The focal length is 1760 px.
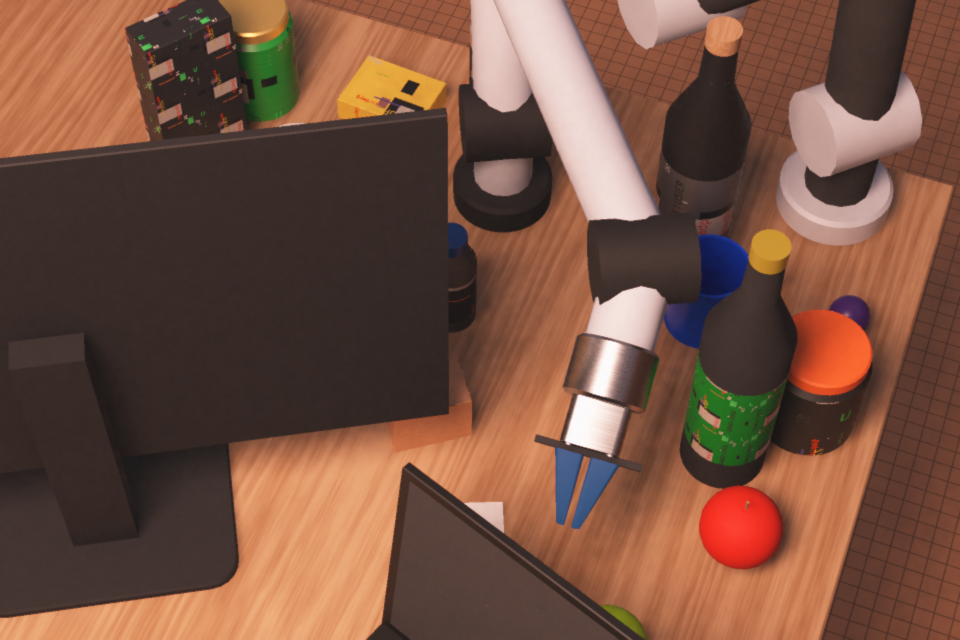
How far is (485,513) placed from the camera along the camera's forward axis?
5.019 ft

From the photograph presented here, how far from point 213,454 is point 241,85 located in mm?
401

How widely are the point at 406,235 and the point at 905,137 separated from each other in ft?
1.894

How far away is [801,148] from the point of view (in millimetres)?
1658

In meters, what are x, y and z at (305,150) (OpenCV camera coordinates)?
(-0.117, -0.114, 1.178)

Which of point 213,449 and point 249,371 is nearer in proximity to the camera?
point 249,371

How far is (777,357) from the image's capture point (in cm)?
139.8

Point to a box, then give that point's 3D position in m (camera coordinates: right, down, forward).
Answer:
(187, 71), at (-0.272, -0.231, 1.635)

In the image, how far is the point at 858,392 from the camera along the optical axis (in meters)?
1.501

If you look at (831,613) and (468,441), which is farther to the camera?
(831,613)

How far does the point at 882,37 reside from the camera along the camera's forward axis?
1.521 m

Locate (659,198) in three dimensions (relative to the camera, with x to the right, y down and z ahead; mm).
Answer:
(165, -112, 1618)

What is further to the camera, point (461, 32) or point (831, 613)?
point (461, 32)

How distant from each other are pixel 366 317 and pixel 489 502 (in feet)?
0.880

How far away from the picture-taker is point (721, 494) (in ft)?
4.866

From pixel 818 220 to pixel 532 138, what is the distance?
0.959 ft

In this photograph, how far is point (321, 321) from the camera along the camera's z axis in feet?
4.392

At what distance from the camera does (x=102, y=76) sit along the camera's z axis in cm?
182.8
